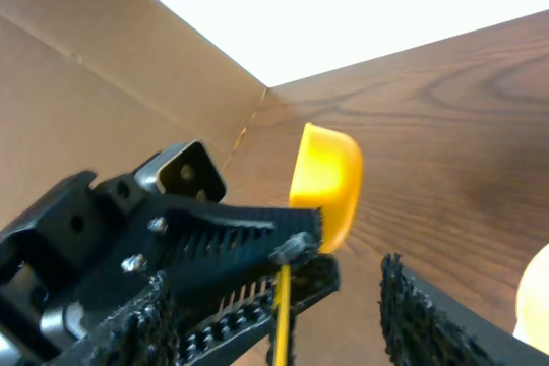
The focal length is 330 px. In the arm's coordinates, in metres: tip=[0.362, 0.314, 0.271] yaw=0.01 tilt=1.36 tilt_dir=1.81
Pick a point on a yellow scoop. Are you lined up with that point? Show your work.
Yellow scoop: pixel (326, 177)
Going straight down, the gripper lands at: (274, 306)
Error right in the image ≈ 0.016 m
Error up in the image ≈ 0.057 m
Image right, in the arm's axes = (cos(yaw), sin(yaw)) = (cos(0.01), sin(0.01)) = (1.000, 0.010)
Image up, in the arm's axes = (-sin(yaw), cos(yaw)) = (-0.010, 1.000)
Move = error right · image right + error up · image up = 0.016 · (1.000, 0.010) + 0.057 · (-0.010, 1.000) = (0.015, 0.057) m
Goal = tip + move = (0.362, 0.314) + (0.015, 0.057) = (0.377, 0.371) m
Distance to move = √(0.015² + 0.057²) = 0.059 m
Lined up (within 0.02 m)? 0.059 ≥ 0.02, so no
